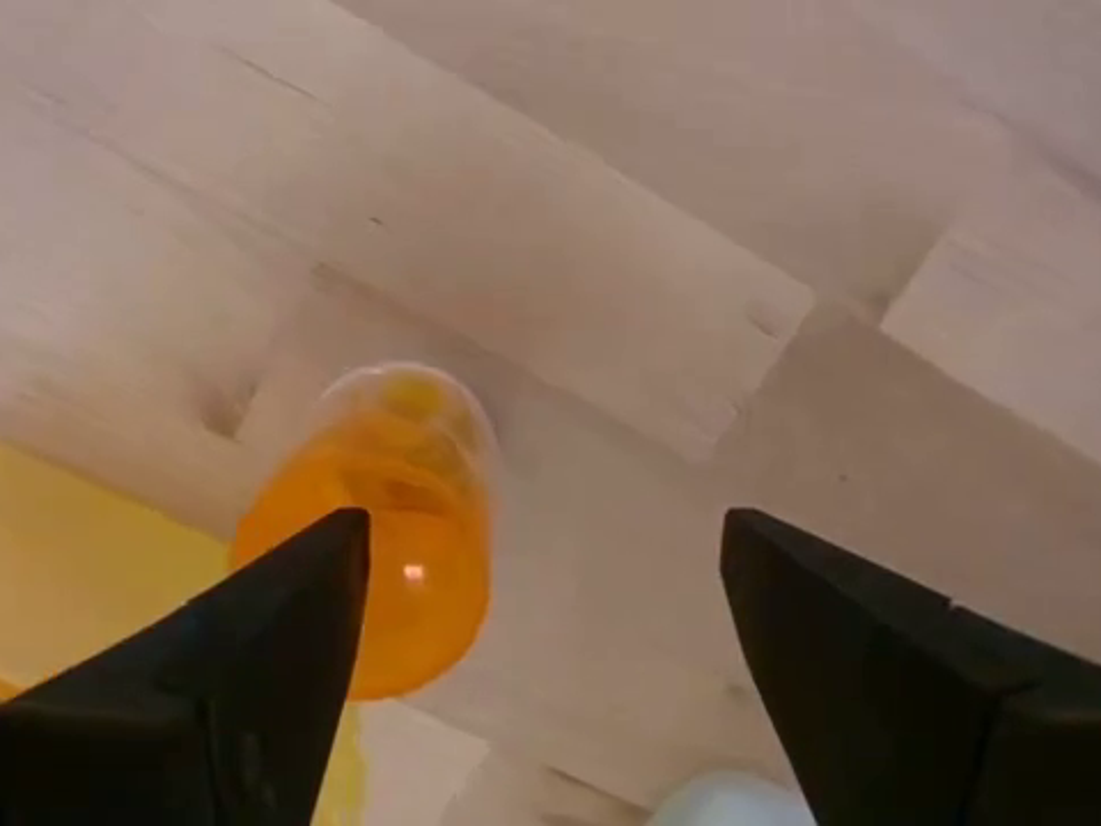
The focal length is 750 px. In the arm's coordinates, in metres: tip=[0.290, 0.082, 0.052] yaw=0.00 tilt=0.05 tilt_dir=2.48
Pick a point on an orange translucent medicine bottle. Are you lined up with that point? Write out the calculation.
Orange translucent medicine bottle: at (384, 517)
Going straight down, the gripper lands at: (549, 404)
Gap right in the picture ≈ -0.024 m
Gap up in the picture ≈ 0.008 m (measured parallel to the ground, though from here the point appears below the landing spot)
Picture right, in the arm's axes = (cos(yaw), sin(yaw)) = (cos(0.00), sin(0.00)) = (1.000, 0.000)
Picture up, in the arm's axes = (-sin(yaw), cos(yaw)) = (0.000, 1.000)
Move = gap right × picture right + gap up × picture up = -0.024 × (1.000, 0.000) + 0.008 × (0.000, 1.000) = (-0.024, 0.008) m
Target = tip + move = (0.290, 0.082) + (-0.024, 0.008) = (0.266, 0.090) m
Distance to move = √((-0.024)² + 0.008²) = 0.025 m
Lined up (within 0.02 m)? 0.025 ≥ 0.02, so no
